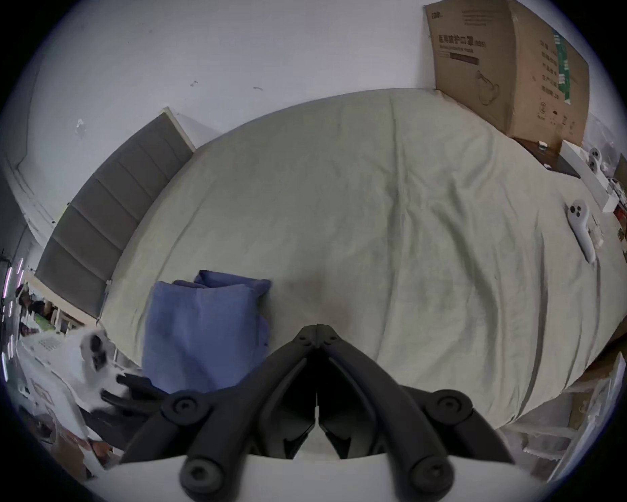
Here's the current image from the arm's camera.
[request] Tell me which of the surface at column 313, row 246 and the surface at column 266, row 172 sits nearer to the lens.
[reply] surface at column 313, row 246
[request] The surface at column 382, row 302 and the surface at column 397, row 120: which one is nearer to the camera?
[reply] surface at column 382, row 302
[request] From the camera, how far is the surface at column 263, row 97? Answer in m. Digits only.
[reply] 0.793
